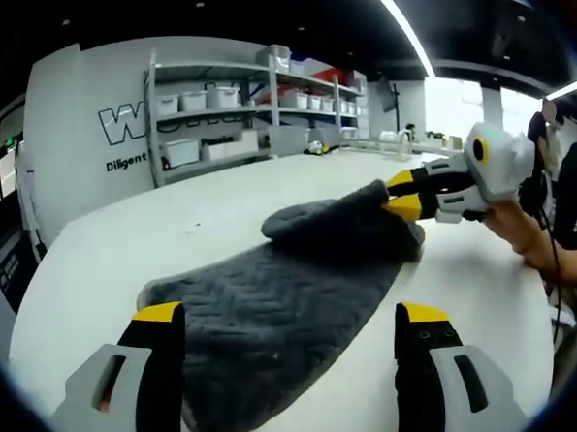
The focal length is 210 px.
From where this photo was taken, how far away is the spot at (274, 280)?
0.213 m
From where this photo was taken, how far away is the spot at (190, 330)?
0.143 m
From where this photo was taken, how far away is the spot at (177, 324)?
0.091 m
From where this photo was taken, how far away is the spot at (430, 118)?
4.239 m
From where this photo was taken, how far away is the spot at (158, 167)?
1.637 m
